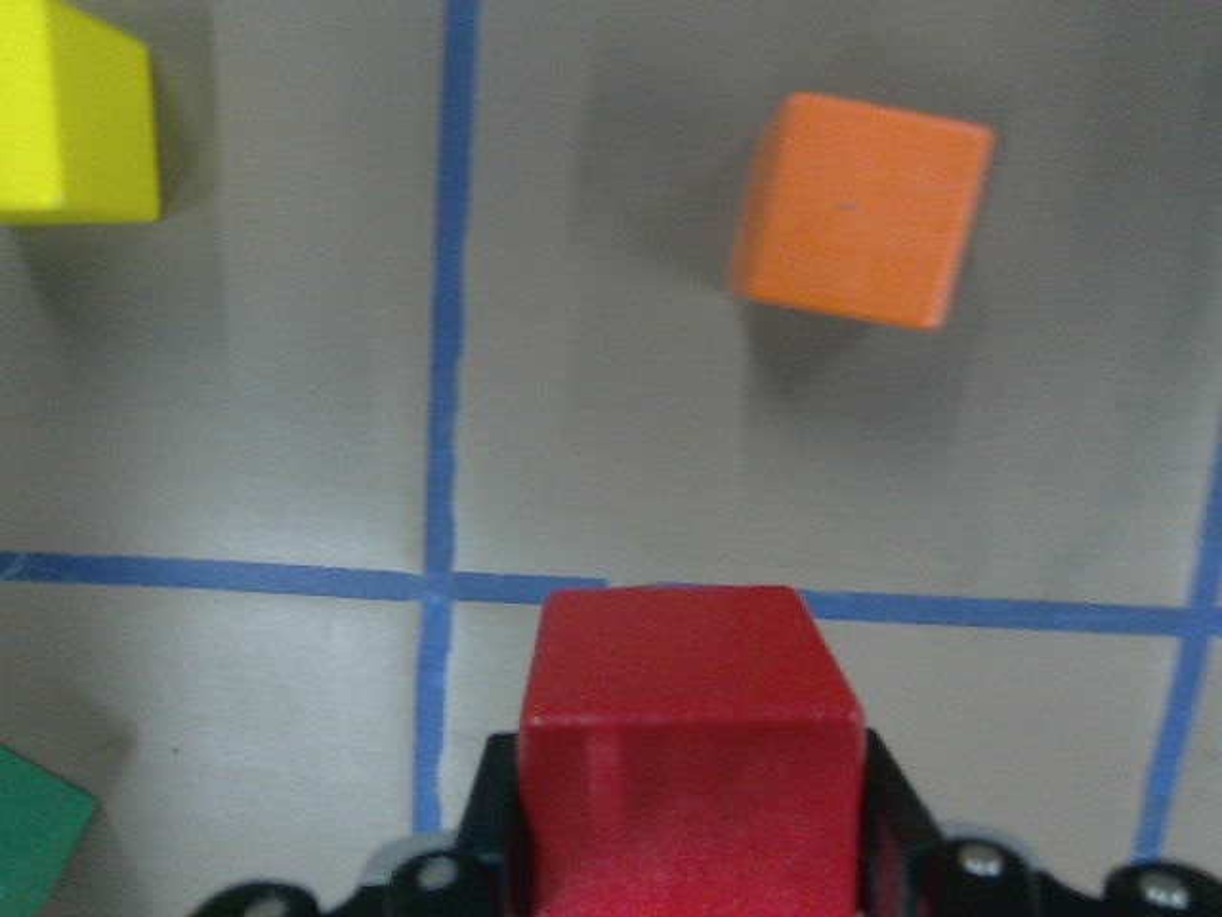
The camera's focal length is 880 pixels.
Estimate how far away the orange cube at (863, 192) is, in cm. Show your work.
Physical size ≈ 5.0 cm
Opposite edges: (839, 316), (881, 106)
Size in pixels = √((881 − 839)² + (316 − 106)²) = 214 px
Depth = focal length × physical size ÷ size in pixels = 880 × 5.0 ÷ 214 = 20.6 cm
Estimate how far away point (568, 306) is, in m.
0.268
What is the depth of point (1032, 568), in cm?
28.3
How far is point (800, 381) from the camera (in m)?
0.272
